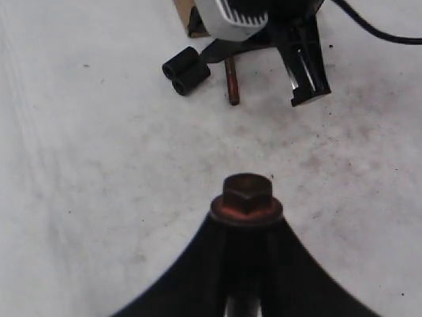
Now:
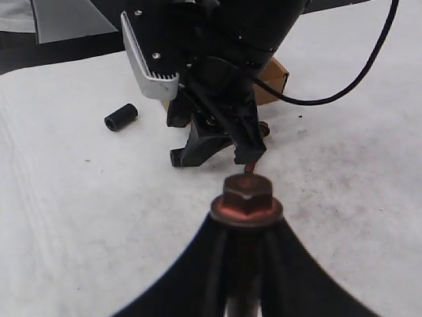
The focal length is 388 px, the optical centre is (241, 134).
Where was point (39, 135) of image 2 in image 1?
[33, 26]
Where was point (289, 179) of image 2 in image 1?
[305, 121]
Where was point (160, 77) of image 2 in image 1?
moved
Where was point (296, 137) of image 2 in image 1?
hidden
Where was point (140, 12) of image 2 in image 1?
moved
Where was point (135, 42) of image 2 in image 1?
moved
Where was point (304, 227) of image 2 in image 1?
[312, 177]
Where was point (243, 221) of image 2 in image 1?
moved
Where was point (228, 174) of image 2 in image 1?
[240, 105]
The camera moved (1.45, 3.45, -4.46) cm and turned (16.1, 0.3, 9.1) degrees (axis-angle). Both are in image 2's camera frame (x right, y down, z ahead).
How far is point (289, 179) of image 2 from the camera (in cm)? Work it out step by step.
Match in image 1: (305, 121)
Lens distortion: small
Without the rotation = (305, 121) rotated by (-16.1, -0.3, -9.1) degrees = (311, 221)
Parallax in y = 221 − 179 = 42 px
Pixels from centre = 221 − 134 = 87 px
Depth = (focal length × move down − pixels from centre × move ahead) ÷ parallax = (388 × 3.45 − 87 × (-4.46)) ÷ 42 = (1338.6 − (-388.02)) ÷ 42 = 1726.62 ÷ 42 = 41.1 cm
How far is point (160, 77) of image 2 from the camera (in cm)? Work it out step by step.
Match in image 1: it moved, so can't triangulate
Depth ≈ 25.6 cm
